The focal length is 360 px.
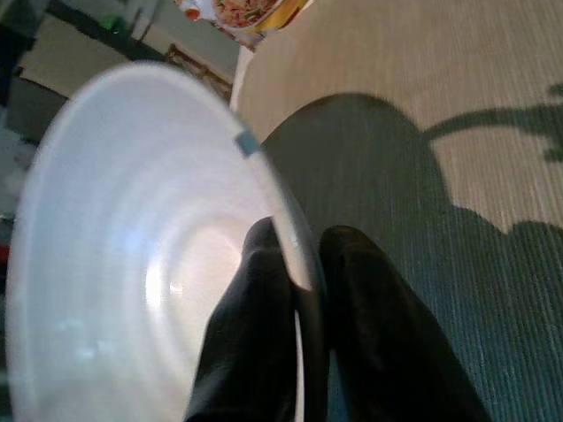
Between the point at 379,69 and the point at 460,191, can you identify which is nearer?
the point at 460,191

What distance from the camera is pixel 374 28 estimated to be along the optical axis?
0.648 ft

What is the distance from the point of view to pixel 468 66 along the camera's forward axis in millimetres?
139

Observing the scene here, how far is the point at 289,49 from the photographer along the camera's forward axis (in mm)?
269

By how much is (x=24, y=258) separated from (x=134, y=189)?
63mm

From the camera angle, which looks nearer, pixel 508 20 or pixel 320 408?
pixel 320 408

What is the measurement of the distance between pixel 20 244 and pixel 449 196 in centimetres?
18.8

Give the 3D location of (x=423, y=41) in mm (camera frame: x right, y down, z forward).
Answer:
(65, -78, 163)

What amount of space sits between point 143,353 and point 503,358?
5.86 inches

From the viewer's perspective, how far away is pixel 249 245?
3.18 inches

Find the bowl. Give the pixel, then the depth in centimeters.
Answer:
(131, 255), 17.7 centimeters

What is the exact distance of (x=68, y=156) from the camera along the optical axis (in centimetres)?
15.6

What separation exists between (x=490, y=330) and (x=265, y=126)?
199mm

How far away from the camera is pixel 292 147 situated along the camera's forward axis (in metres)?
0.218

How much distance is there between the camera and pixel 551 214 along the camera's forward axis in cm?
9.9

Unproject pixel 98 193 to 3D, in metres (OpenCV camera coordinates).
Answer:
(-0.086, -0.008, 0.168)

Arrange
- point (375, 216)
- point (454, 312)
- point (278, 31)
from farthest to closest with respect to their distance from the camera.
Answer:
point (278, 31) → point (375, 216) → point (454, 312)

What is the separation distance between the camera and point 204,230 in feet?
0.529
